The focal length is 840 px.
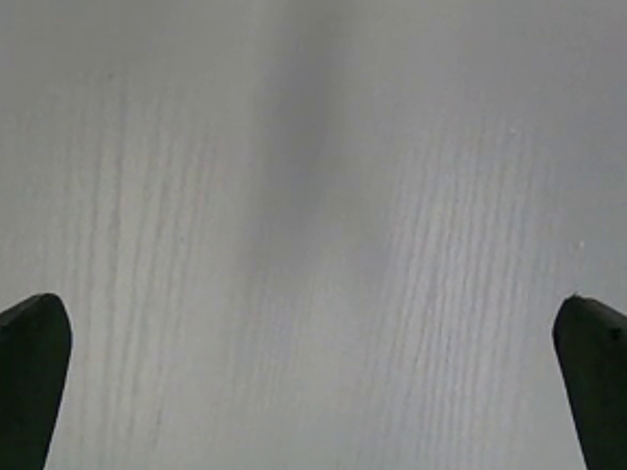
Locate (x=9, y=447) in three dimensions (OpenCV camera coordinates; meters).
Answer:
(-0.044, 0.031, 0.123)

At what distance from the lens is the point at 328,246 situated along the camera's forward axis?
0.303 meters

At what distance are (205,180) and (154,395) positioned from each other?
8.1cm

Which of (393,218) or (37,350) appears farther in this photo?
(393,218)

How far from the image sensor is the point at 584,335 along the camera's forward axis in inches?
5.49

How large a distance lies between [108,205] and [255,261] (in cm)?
5.6

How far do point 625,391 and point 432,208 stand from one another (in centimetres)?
18.4

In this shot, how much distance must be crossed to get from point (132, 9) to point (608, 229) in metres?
0.187

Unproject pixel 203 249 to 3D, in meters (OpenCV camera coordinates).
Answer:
(-0.039, 0.005, 0.303)

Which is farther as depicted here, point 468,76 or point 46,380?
point 468,76

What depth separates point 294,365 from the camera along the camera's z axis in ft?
1.012

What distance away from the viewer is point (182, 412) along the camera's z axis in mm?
311

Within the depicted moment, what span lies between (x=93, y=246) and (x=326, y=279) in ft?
0.276

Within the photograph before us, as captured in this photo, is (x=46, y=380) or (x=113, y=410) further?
(x=113, y=410)

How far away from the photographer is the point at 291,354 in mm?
308

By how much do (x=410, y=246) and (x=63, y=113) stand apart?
132 millimetres

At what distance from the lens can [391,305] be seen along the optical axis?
306mm

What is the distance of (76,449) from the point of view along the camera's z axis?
0.312 m

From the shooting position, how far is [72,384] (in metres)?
0.309

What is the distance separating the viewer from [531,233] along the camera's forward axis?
0.303 metres

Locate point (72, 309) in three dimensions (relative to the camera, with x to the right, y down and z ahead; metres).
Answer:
(-0.087, 0.027, 0.305)
